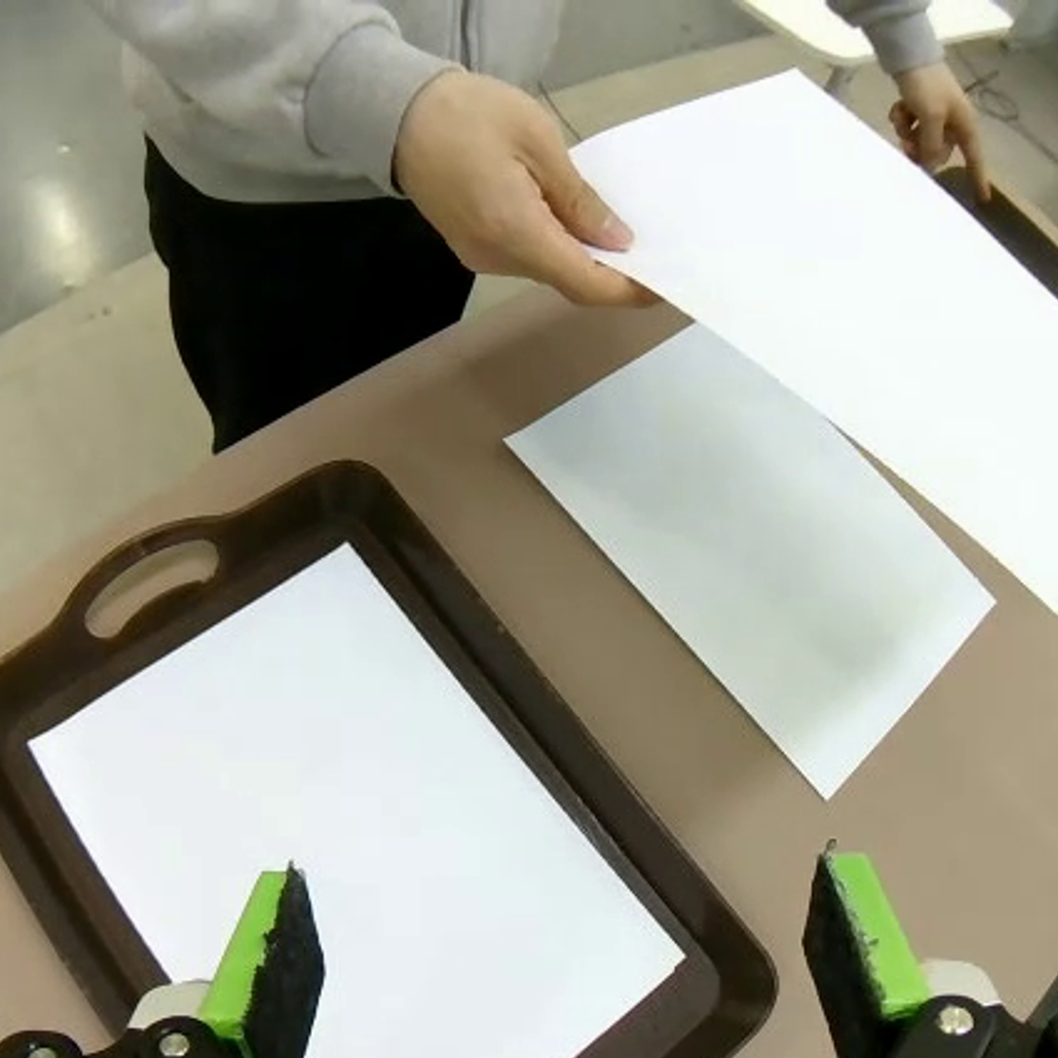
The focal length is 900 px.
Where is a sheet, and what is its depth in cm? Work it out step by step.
Position in the image: (785, 561)
Edges: (618, 373), (911, 702)
Size in pixels = √((911 − 618)² + (702 − 373)²) = 441 px
Physical size ≈ 29.3 cm
Depth = focal length × physical size / size in pixels = 900 × 29.3 / 441 = 59.8 cm
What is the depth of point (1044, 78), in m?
2.922
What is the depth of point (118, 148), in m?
1.773
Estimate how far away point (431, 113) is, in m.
0.349
